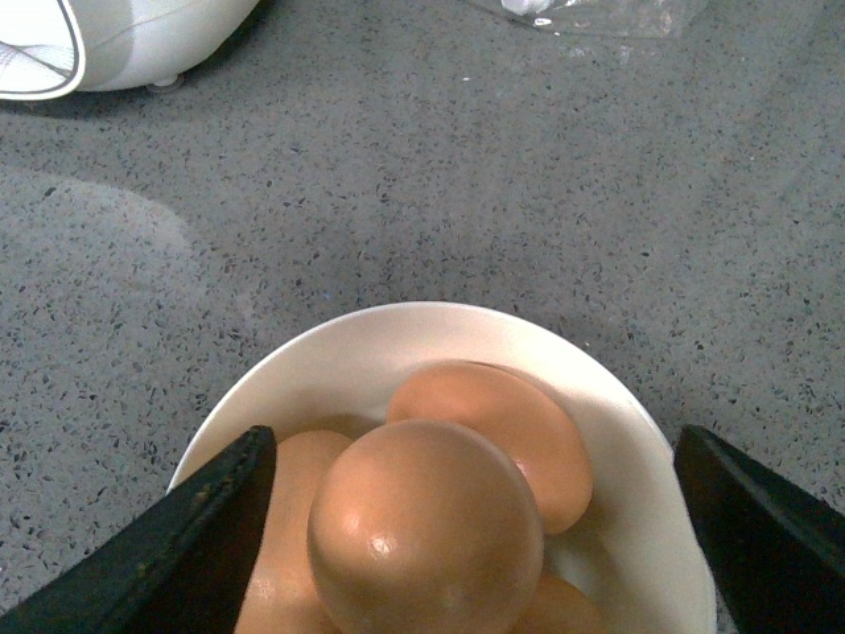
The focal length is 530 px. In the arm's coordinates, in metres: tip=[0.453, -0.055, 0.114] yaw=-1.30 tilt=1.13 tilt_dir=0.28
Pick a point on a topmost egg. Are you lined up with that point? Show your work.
Topmost egg: pixel (427, 528)
Going straight down, the gripper lands at: (464, 441)
Gap right in the image ≈ -0.007 m
Gap up in the image ≈ -0.019 m
Image right, in the arm's axes = (cos(yaw), sin(yaw)) = (cos(-1.30), sin(-1.30)) = (0.267, -0.964)
Image up, in the arm's axes = (-sin(yaw), cos(yaw)) = (0.964, 0.267)
Move = gap right × image right + gap up × image up = -0.007 × (0.267, -0.964) + (-0.019) × (0.964, 0.267) = (-0.020, 0.002) m
Target = tip + move = (0.453, -0.055) + (-0.020, 0.002) = (0.433, -0.053) m
Distance to move = √((-0.020)² + 0.002²) = 0.02010 m
Lined up (within 0.02 m)? 0.02010 ≥ 0.02, so no
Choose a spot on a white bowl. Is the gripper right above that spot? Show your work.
White bowl: pixel (621, 436)
Going straight down, the gripper lands at: (464, 441)
Gap right in the image ≈ 0.038 m
Gap up in the image ≈ 0.011 m
Image right, in the arm's axes = (cos(yaw), sin(yaw)) = (cos(-1.30), sin(-1.30)) = (0.267, -0.964)
Image up, in the arm's axes = (-sin(yaw), cos(yaw)) = (0.964, 0.267)
Move = gap right × image right + gap up × image up = 0.038 × (0.267, -0.964) + 0.011 × (0.964, 0.267) = (0.021, -0.034) m
Target = tip + move = (0.453, -0.055) + (0.021, -0.034) = (0.474, -0.089) m
Distance to move = √(0.021² + (-0.034)²) = 0.040 m
Lined up (within 0.02 m)? 0.040 ≥ 0.02, so no
